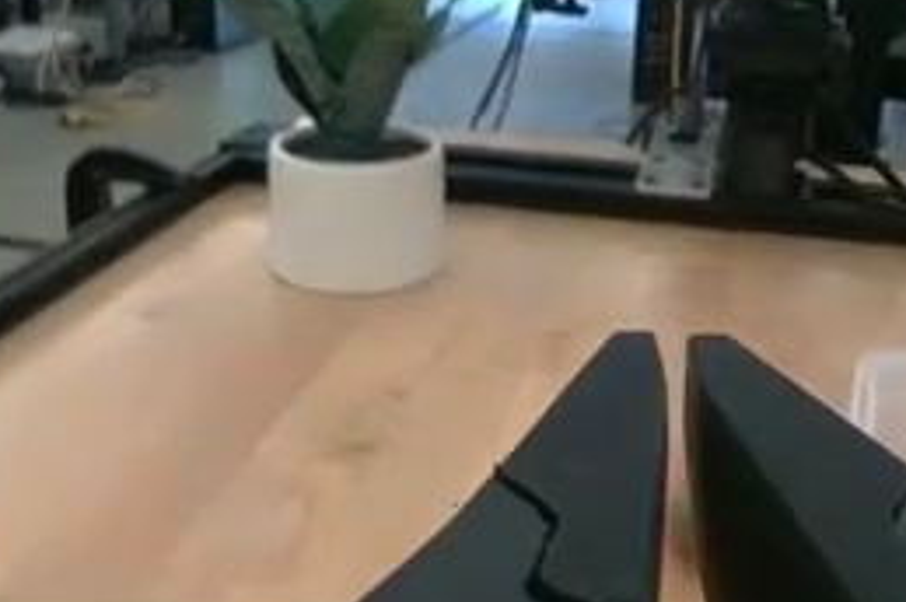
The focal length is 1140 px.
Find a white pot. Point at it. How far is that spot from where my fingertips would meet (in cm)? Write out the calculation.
Where the fingertips would meet: pixel (684, 394), depth ≈ 11.0 cm
White pot: pixel (355, 215), depth ≈ 59.5 cm
Ahead = object depth - fingertip depth = 59.5 - 11.0 = 48.5 cm
Right of the fingertips ≈ -12.7 cm
Down from the fingertips ≈ -0.9 cm
Distance = √(ahead² + right² + down²) = √(48.5² + (-12.7)² + (-0.9)²) = 50.1 cm
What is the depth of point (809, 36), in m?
0.69
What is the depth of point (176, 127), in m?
3.44
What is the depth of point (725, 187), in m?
0.75
